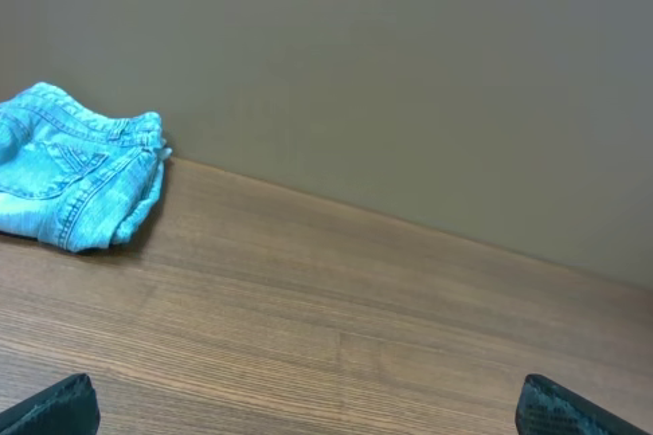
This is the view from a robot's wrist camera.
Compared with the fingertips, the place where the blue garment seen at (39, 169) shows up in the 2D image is higher.
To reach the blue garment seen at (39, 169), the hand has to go left.
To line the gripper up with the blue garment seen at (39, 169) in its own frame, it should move 26.7cm to the left and 5.0cm down.
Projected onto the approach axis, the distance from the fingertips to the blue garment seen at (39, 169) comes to 34.1cm.
